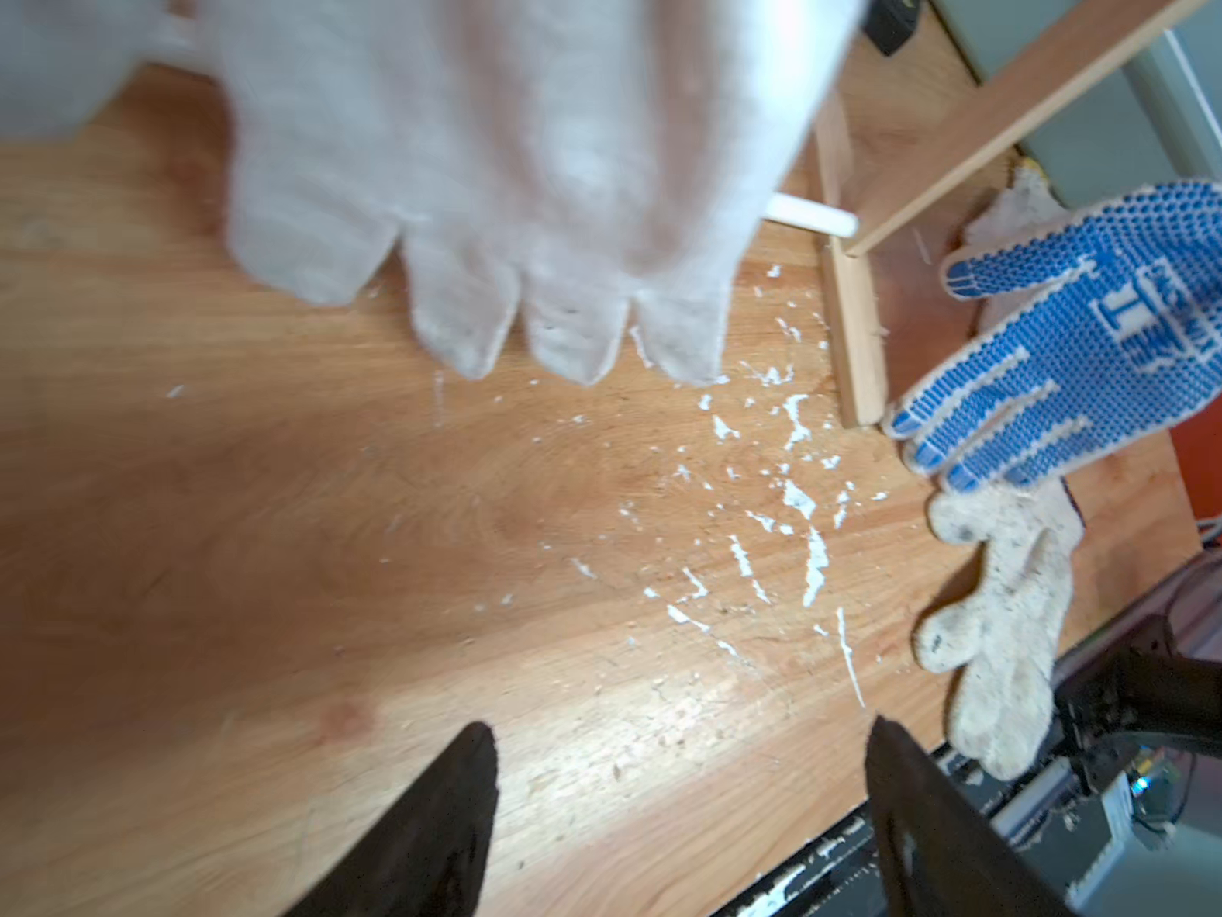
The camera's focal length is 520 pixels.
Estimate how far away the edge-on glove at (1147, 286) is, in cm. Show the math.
True size: about 10.5 cm
Endpoints: (1115, 200), (1194, 412)
Size in the image = sqrt((1194 - 1115)^2 + (412 - 200)^2) = 226 px
Depth = focal length * true size / size in the image = 520 * 10.5 / 226 = 24.2 cm
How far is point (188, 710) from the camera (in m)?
0.146
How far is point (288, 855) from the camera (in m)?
0.152
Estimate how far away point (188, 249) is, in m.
0.162
